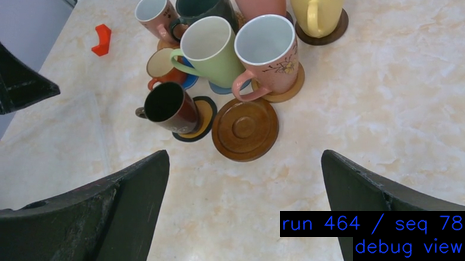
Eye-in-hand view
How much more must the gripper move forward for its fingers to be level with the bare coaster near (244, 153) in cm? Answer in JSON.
{"estimate_cm": 13.3}

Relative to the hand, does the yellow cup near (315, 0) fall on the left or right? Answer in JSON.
{"estimate": "right"}

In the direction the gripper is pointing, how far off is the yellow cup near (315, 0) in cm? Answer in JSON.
{"estimate_cm": 26.7}

